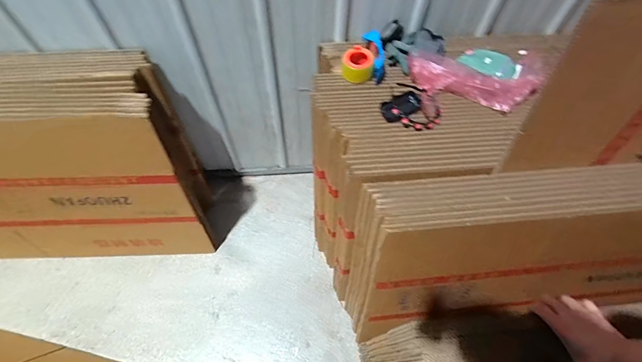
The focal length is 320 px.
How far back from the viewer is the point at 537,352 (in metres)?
0.558

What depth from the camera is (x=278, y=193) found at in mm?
1615

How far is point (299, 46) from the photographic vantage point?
105.7 centimetres

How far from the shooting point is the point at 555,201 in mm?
752

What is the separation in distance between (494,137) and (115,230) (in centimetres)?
135.3

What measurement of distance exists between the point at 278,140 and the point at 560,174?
1054 mm

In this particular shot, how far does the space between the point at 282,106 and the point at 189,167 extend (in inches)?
17.64

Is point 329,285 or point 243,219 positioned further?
point 243,219

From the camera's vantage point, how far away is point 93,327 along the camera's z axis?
1.197 meters

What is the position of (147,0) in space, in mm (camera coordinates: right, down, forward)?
(-472, -489, 872)

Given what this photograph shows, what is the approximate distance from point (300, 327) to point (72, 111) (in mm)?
1023

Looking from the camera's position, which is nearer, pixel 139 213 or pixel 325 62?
pixel 325 62

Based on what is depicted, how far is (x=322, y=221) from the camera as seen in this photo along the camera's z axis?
4.058 feet

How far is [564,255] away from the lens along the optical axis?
2.905 feet

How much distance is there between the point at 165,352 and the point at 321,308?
59.1 centimetres

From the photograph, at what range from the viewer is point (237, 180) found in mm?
1589

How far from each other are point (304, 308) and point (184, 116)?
88.8cm

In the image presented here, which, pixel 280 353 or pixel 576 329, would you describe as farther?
pixel 280 353

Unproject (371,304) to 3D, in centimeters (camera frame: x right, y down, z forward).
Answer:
(15.3, 37.0, 96.4)

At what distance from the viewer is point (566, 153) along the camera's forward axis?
81.9 cm

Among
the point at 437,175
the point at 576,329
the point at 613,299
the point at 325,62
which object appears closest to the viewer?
the point at 576,329

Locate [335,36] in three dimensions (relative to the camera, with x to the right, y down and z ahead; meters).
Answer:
(0.048, -0.466, 1.036)

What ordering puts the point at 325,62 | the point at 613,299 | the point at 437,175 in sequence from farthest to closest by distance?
the point at 613,299
the point at 325,62
the point at 437,175
